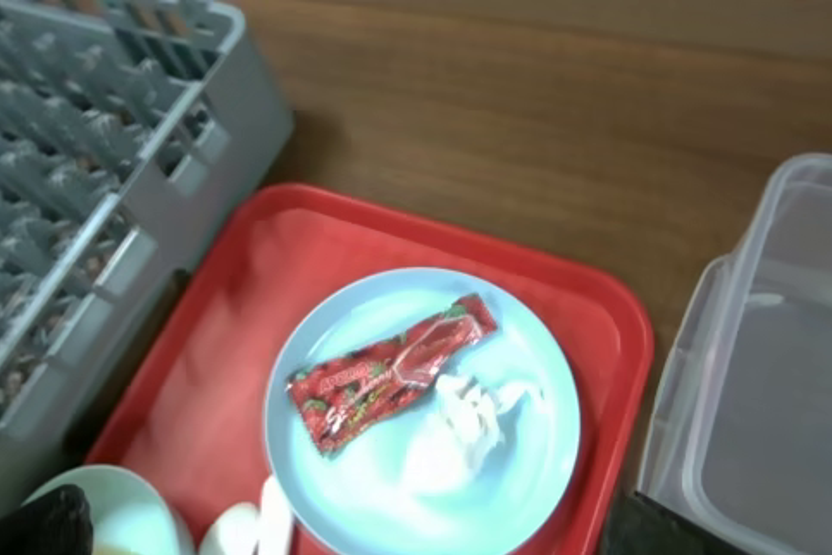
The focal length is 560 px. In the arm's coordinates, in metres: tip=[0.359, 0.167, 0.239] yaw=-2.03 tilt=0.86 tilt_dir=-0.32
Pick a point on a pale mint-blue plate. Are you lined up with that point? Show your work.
Pale mint-blue plate: at (414, 536)
Going straight down, the gripper lands at: (417, 547)
Error right in the picture ≈ -0.002 m
Error up in the picture ≈ 0.006 m
Picture right, in the arm's axes = (cos(yaw), sin(yaw)) = (cos(-2.03), sin(-2.03)) = (-0.443, -0.896)
Picture up, in the arm's axes = (-sin(yaw), cos(yaw)) = (0.896, -0.443)
Move = error right · picture right + error up · picture up = -0.002 · (-0.443, -0.896) + 0.006 · (0.896, -0.443) = (0.006, -0.001) m
Goal = tip + move = (0.359, 0.167) + (0.006, -0.001) = (0.365, 0.166) m
Length of the move = √(0.006² + (-0.001)²) = 0.006 m
Lined up (within 0.02 m)? 0.006 < 0.02, so yes
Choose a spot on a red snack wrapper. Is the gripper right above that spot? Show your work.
Red snack wrapper: at (360, 386)
Going straight down, the gripper lands at: (417, 547)
Error right in the picture ≈ -0.031 m
Error up in the picture ≈ 0.094 m
Picture right, in the arm's axes = (cos(yaw), sin(yaw)) = (cos(-2.03), sin(-2.03)) = (-0.443, -0.896)
Picture up, in the arm's axes = (-sin(yaw), cos(yaw)) = (0.896, -0.443)
Move = error right · picture right + error up · picture up = -0.031 · (-0.443, -0.896) + 0.094 · (0.896, -0.443) = (0.098, -0.014) m
Goal = tip + move = (0.359, 0.167) + (0.098, -0.014) = (0.457, 0.153) m
Length of the move = √(0.098² + (-0.014)²) = 0.099 m
Lined up (within 0.02 m)? 0.099 ≥ 0.02, so no
